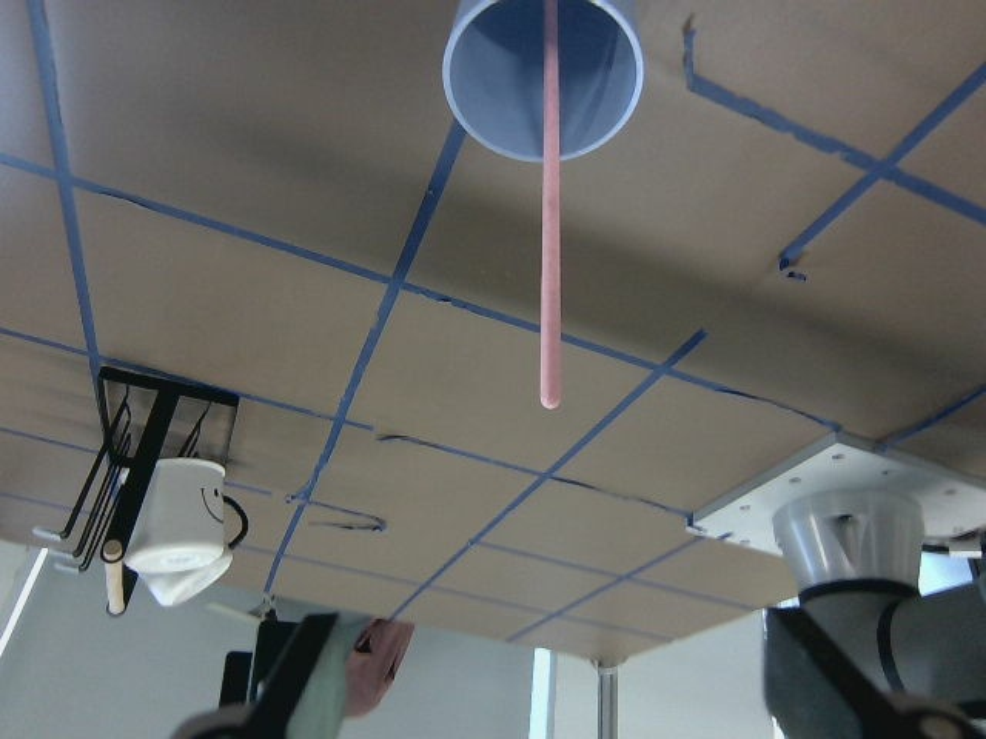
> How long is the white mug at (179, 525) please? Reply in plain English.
Based on the photo, the length of the white mug at (179, 525) is estimated at 4.3 inches.
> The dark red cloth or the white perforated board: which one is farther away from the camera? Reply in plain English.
Looking at the dark red cloth and the white perforated board, the one further back is the dark red cloth.
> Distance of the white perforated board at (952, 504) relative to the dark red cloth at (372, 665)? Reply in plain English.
The Euclidean distance from the dark red cloth at (372, 665) to the white perforated board at (952, 504) measures 67.8 inches.
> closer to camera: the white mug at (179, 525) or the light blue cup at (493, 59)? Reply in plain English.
Depth-wise, of the white mug at (179, 525) and the light blue cup at (493, 59), the nearer is the light blue cup.
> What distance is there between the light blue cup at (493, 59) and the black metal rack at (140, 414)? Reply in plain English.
The black metal rack at (140, 414) lies at a distance from the light blue cup at (493, 59) of about 23.8 inches.
